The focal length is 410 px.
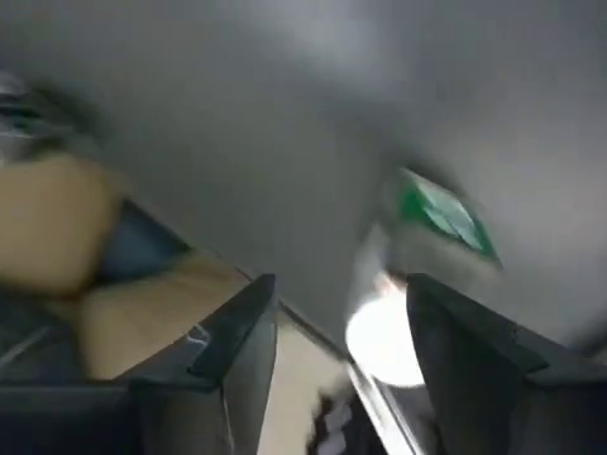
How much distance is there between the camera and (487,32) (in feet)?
0.798

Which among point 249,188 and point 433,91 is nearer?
point 433,91

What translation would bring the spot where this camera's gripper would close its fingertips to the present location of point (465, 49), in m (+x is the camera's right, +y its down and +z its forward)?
(0.088, -0.127, 0.141)

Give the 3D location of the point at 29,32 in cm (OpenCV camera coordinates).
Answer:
(-22.3, -15.9, 33.6)

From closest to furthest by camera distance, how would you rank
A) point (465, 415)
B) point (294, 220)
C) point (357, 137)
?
1. point (465, 415)
2. point (357, 137)
3. point (294, 220)

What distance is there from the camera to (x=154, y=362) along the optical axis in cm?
6.4

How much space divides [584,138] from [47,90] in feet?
1.342

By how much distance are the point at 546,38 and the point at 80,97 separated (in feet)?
1.136

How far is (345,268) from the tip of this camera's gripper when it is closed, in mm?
219

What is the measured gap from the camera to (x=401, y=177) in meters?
0.288

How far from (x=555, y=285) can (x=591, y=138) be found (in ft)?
0.331

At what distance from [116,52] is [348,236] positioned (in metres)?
0.230

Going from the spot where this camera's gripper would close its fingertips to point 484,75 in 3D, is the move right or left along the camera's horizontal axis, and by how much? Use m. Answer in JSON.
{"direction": "right", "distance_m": 0.100}

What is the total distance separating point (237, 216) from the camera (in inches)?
13.38

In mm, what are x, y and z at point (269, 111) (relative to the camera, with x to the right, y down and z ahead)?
(-24, -85, 301)

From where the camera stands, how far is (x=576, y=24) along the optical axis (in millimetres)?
229

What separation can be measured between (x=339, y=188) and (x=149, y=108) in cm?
16.5

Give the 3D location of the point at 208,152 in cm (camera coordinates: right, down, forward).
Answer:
(-7.5, -6.0, 32.7)

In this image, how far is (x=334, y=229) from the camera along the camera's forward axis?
318 millimetres

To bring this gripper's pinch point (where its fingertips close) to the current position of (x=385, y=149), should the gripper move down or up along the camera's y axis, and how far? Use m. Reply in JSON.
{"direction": "up", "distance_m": 0.072}

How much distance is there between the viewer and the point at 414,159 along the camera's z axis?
0.282 m

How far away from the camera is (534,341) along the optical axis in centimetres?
6.8

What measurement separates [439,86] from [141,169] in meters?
0.245

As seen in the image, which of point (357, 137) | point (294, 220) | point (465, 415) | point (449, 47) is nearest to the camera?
point (465, 415)

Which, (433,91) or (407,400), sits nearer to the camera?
(433,91)

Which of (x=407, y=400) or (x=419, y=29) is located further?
(x=407, y=400)

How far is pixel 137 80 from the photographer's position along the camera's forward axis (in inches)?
12.73
